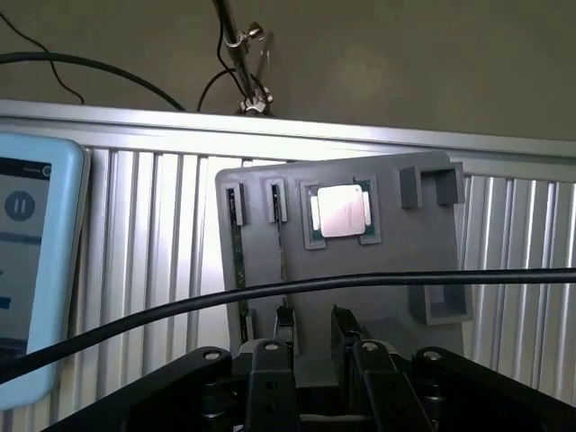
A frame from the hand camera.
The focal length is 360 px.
Estimate the distance between the camera and the square silver processor at (342, 211). Measure in cm.
Answer:
29.8 cm.
Not the pixel distance, the real one: how far is the spot at pixel (552, 74) from the square silver processor at (342, 211) in cm?
Answer:
130.5 cm.
Now find how far the spot at pixel (184, 369) is from the tablet at (36, 270). Measure in cm.
Answer:
25.0 cm.
What depth would a depth sensor at the camera report for the tablet at (36, 270) in cm?
Answer:
27.7 cm.
Could you check which is nearer to the camera, the spot at pixel (440, 215) or the spot at pixel (552, 74)?
Answer:
The spot at pixel (440, 215).
Measure how far the spot at pixel (264, 274) and the spot at pixel (440, 215) are from each other. Measure in cm.
Answer:
16.5 cm.
At what distance from the camera does the spot at pixel (184, 369) appear in cm?
Answer:
9.5 cm.
Is the spot at pixel (264, 274) set back farther from the camera than the spot at pixel (397, 52)?
Answer:
No.
